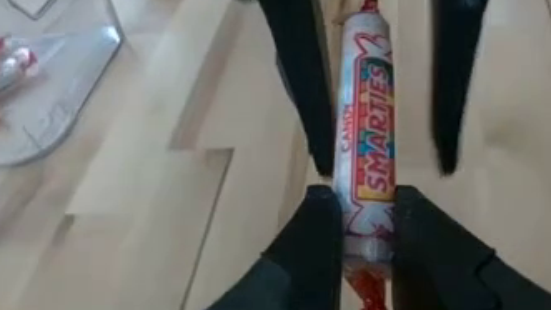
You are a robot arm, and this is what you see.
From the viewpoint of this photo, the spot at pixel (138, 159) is 12.3 inches away.
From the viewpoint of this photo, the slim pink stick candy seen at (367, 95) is 4.8 inches away.
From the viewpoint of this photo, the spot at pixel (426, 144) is 10.5 inches away.
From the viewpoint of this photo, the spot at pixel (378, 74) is 5.0 inches away.
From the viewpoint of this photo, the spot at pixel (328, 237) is 3.3 inches away.
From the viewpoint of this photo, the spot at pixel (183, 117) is 13.0 inches away.
